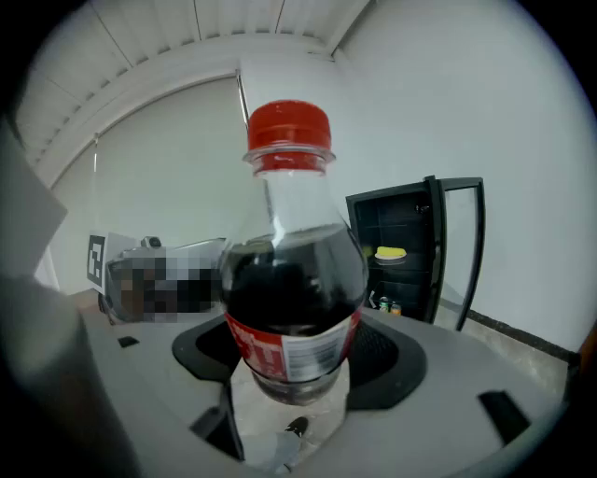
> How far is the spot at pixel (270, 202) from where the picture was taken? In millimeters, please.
61 millimeters
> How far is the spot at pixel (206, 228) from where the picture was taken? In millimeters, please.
1048 millimeters
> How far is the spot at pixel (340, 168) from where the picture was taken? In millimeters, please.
1029 millimeters
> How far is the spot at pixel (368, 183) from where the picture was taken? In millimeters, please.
1108 millimeters
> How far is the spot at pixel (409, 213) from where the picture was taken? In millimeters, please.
655 millimeters
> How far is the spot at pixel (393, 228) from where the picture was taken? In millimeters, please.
756 millimeters
